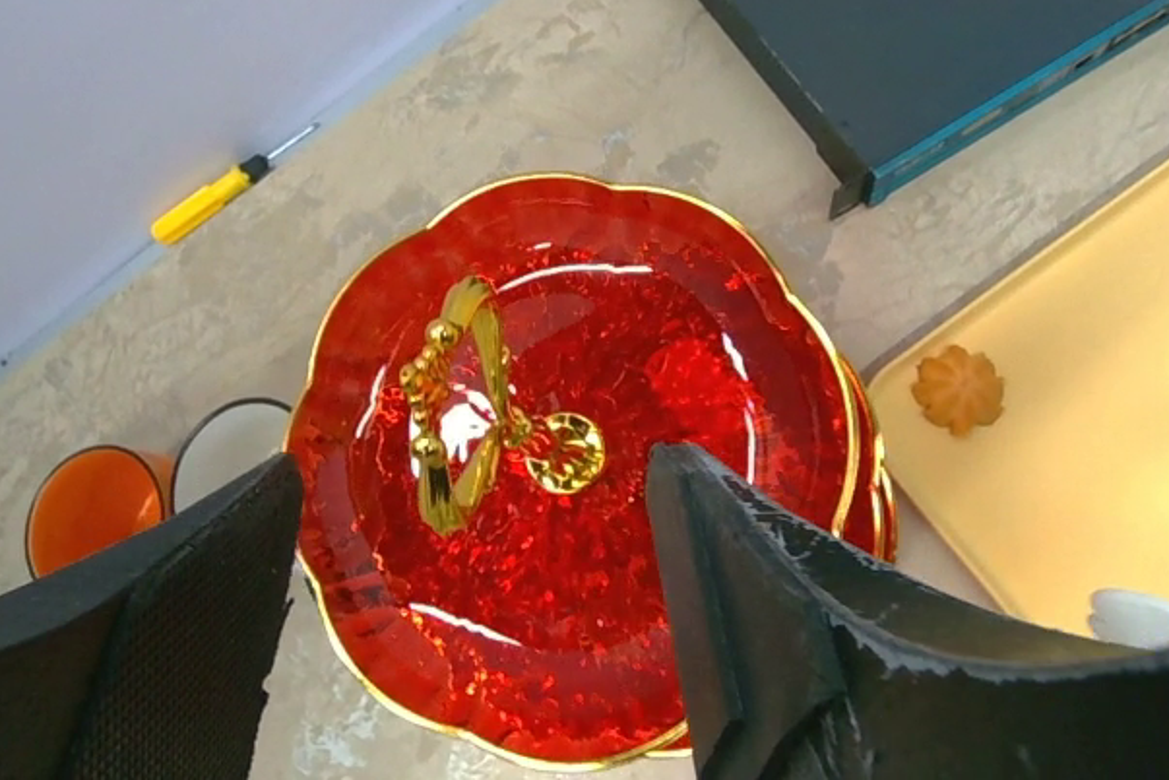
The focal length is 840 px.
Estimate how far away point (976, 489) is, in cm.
41.2
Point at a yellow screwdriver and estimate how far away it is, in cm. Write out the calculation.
Location: (173, 226)
Opposite edges: (156, 238), (316, 122)
Size in the image = sqrt((316 - 156)^2 + (238 - 122)^2) = 198 px
Physical size: about 14.1 cm
Depth = focal length * physical size / size in the image = 840 * 14.1 / 198 = 59.8 cm
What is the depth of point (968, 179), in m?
0.456
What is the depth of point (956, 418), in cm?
41.9
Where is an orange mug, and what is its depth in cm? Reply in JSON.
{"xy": [105, 489], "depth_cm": 47.4}
